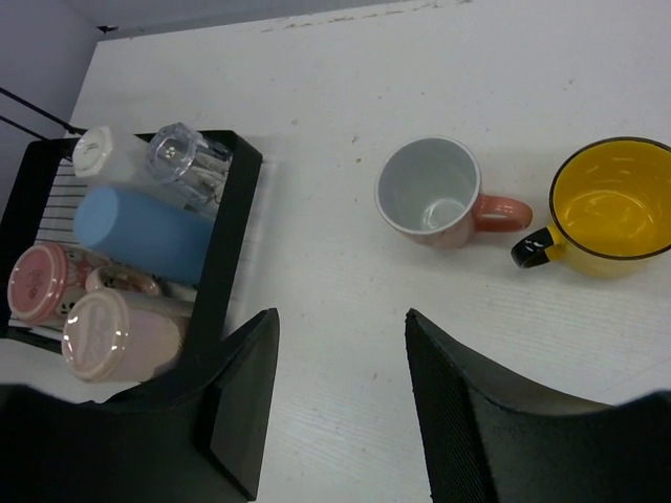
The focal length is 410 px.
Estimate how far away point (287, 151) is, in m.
0.502
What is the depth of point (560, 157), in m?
0.375
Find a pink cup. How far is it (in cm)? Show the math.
Pixel: (47, 278)
Edges: (20, 318), (73, 247)
Apparent size = sqrt((73 - 20)^2 + (318 - 247)^2) = 89 px
Actual size: about 8.3 cm
Depth = focal length * actual size / apparent size = 410 * 8.3 / 89 = 38.2 cm
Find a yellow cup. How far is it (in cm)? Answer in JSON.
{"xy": [611, 189], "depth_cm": 34.1}
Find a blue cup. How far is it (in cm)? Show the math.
Pixel: (152, 236)
Edges: (130, 265), (155, 199)
Apparent size = sqrt((155 - 130)^2 + (265 - 199)^2) = 71 px
Actual size: about 6.9 cm
Depth = focal length * actual size / apparent size = 410 * 6.9 / 71 = 39.8 cm
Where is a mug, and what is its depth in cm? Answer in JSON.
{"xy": [430, 198], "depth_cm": 40.2}
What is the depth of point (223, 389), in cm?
8.5
